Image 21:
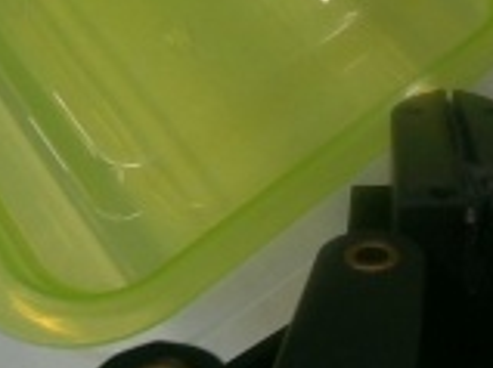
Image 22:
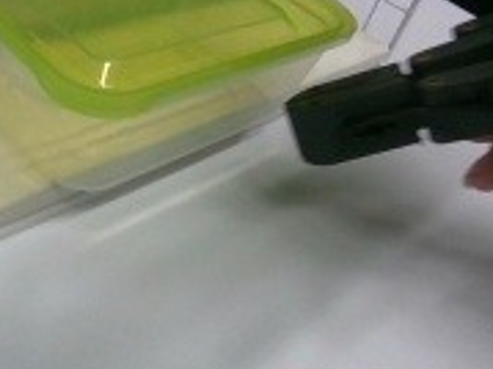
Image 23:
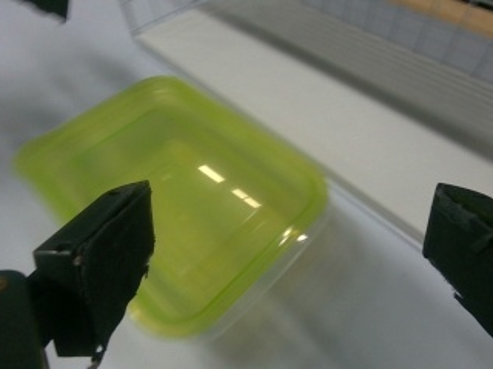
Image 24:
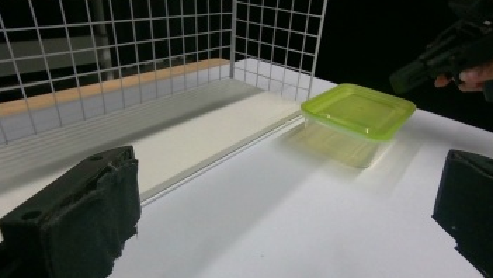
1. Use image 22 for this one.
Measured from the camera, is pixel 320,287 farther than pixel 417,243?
nope
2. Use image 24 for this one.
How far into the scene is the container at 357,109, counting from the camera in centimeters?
about 39.6 cm
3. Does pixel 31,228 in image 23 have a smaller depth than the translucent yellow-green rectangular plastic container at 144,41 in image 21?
nope
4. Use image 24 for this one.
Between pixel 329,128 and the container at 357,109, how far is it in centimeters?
about 5.9 cm
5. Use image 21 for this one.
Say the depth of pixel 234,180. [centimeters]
about 15.7 cm
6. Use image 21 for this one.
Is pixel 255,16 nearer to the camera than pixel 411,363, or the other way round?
pixel 411,363
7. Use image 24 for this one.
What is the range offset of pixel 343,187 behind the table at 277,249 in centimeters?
about 7.8 cm
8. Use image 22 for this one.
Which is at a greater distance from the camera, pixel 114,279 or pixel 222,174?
pixel 222,174
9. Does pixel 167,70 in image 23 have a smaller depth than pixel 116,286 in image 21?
nope
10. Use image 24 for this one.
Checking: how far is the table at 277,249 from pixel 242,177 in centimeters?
about 9.6 cm
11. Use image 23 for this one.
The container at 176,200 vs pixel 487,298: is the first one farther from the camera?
yep
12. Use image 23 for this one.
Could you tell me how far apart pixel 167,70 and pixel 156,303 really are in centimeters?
about 22.6 cm
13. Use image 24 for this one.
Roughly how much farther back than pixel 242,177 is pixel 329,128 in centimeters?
about 5.2 cm
